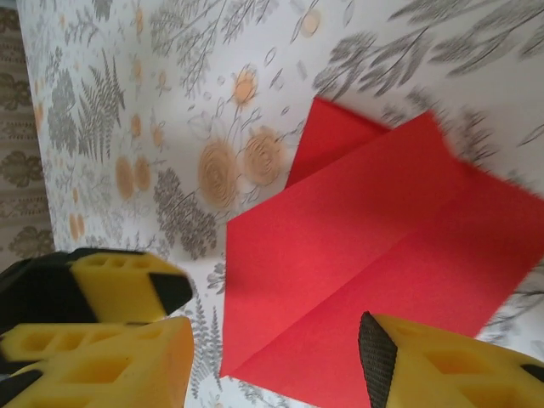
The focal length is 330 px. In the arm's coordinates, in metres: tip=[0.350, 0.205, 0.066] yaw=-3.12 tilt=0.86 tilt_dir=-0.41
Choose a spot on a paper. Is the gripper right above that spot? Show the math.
Paper: pixel (427, 241)
Where the gripper would land: (374, 282)
Error right in the picture ≈ 0.019 m
Error up in the picture ≈ 0.020 m
Picture right, in the arm's axes = (cos(yaw), sin(yaw)) = (cos(-3.12), sin(-3.12)) = (-1.000, -0.022)
Picture up, in the arm's axes = (-sin(yaw), cos(yaw)) = (0.022, -1.000)
Move = error right × picture right + error up × picture up = 0.019 × (-1.000, -0.022) + 0.020 × (0.022, -1.000) = (-0.019, -0.020) m
Goal = tip + move = (0.350, 0.205) + (-0.019, -0.020) = (0.331, 0.185) m
Length of the move = √((-0.019)² + (-0.020)²) = 0.028 m
Lined up (within 0.02 m)? 0.028 ≥ 0.02, so no
